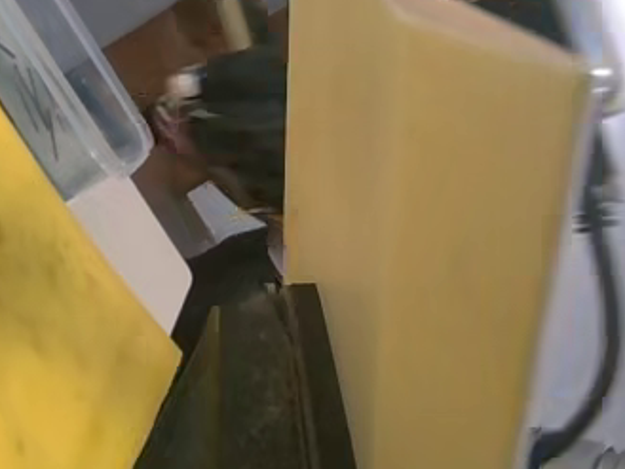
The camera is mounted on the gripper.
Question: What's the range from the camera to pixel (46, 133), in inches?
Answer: 18.7

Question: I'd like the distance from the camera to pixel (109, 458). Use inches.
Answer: 13.5

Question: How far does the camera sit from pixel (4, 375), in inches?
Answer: 11.8

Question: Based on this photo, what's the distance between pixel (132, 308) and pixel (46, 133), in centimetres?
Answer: 12.7

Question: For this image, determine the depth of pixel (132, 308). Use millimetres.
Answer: 468

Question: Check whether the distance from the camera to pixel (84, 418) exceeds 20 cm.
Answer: Yes

